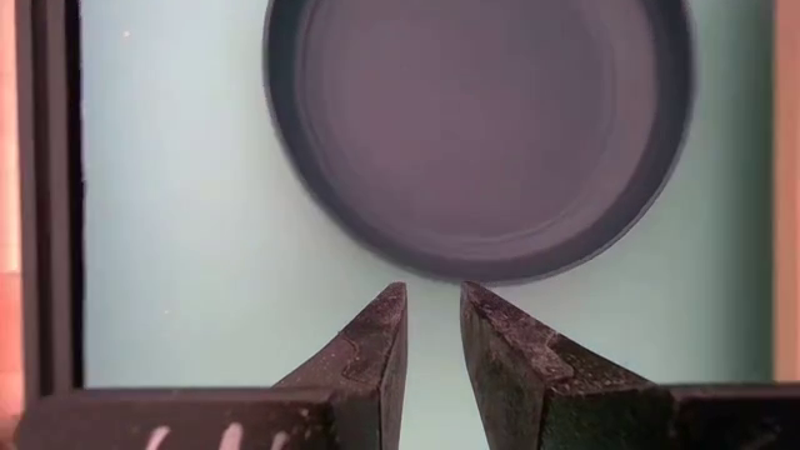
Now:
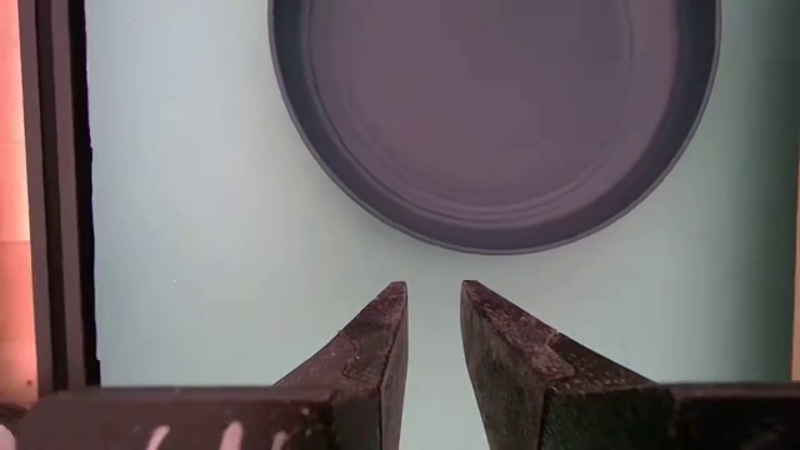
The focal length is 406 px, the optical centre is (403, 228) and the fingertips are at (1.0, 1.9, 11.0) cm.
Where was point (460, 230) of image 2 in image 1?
[445, 261]
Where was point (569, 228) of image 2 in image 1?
[552, 261]
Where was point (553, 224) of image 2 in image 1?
[536, 257]
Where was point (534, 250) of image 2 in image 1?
[518, 282]
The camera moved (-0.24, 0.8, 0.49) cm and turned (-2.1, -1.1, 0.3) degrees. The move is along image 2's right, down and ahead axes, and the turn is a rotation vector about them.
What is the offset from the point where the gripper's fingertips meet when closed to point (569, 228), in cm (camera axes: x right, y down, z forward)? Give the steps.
Match in image 1: (552, 261)
Lens distortion: small
Corrected for the turn = (552, 261) rotated by (2.1, 1.1, -0.3) degrees = (561, 245)
Disparity in y = 245 - 228 = 17 px
Pixels from centre = 245 - 228 = 17 px
Depth = (focal length * move down - pixels from centre * move ahead) / disparity = (406 * 0.8 - 17 * 0.49) / 17 = (324.8 - 8.33) / 17 = 316.47 / 17 = 18.6 cm
Right of the camera = (x - centre x) * depth / focal length = (569 - 403) * 18.6 / 406 = 7.6 cm
Down from the camera = (y - centre y) * depth / focal length = (228 - 228) * 18.6 / 406 = 0.0 cm
From the fingertips = (right, down, depth) - fingertips = (7.6, 0.0, 18.6) - (1.0, 1.9, 11.0) = (6.6, -1.9, 7.6) cm
Would closing now pinch that exact spot? no
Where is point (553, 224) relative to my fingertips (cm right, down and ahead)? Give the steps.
Match in image 1: (536, 257)
Lens distortion: small
Corrected for the turn = (536, 257) rotated by (2.1, 1.1, -0.3) degrees = (545, 241)
Disparity in y = 241 - 224 = 17 px
Pixels from centre = 241 - 228 = 13 px
Depth = (focal length * move down - pixels from centre * move ahead) / disparity = (406 * 0.8 - 13 * 0.49) / 17 = (324.8 - 6.37) / 17 = 318.43 / 17 = 18.7 cm
Right of the camera = (x - centre x) * depth / focal length = (553 - 403) * 18.7 / 406 = 6.9 cm
Down from the camera = (y - centre y) * depth / focal length = (224 - 228) * 18.7 / 406 = -0.2 cm
From the fingertips = (right, down, depth) - fingertips = (6.9, -0.2, 18.7) - (1.0, 1.9, 11.0) = (5.9, -2.1, 7.7) cm
Would closing now pinch that exact spot? no
